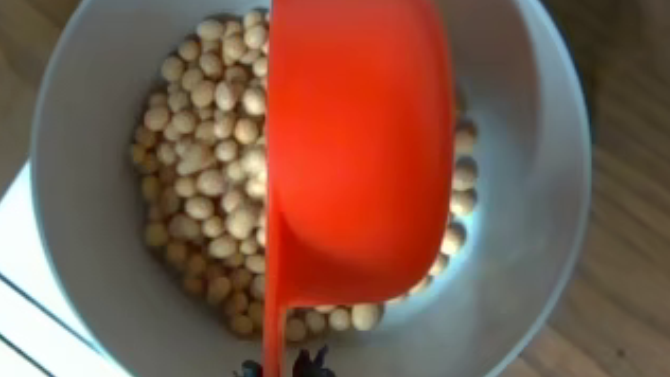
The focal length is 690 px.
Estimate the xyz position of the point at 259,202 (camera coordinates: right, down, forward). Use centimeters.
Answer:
(-2.0, 0.4, 18.2)

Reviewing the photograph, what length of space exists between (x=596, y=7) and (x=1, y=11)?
0.20 metres

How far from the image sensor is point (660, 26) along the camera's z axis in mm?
227

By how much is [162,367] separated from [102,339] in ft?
0.05

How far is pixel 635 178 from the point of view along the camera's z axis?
0.23 metres

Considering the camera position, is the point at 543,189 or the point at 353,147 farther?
the point at 543,189

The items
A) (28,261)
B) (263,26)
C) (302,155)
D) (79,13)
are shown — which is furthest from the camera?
(28,261)

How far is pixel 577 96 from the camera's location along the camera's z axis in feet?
0.47

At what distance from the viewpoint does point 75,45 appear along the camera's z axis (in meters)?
0.15

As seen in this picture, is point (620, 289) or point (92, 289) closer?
point (92, 289)

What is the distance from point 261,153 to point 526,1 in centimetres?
7.3

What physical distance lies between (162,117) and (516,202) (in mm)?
93

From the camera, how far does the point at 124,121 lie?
177mm

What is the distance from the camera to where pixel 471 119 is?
18.7cm

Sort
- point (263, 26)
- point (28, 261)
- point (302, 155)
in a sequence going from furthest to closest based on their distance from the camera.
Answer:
point (28, 261) > point (263, 26) > point (302, 155)

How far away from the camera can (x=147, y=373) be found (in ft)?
0.49

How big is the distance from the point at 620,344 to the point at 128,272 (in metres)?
0.16

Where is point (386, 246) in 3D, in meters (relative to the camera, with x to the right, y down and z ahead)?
(0.007, 0.008, 0.101)

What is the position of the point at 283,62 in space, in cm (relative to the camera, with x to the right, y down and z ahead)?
(-0.8, -1.8, 10.0)

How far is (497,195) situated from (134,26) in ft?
0.33

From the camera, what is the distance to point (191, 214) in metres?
0.18

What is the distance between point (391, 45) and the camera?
103 millimetres

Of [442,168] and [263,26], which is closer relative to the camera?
[442,168]
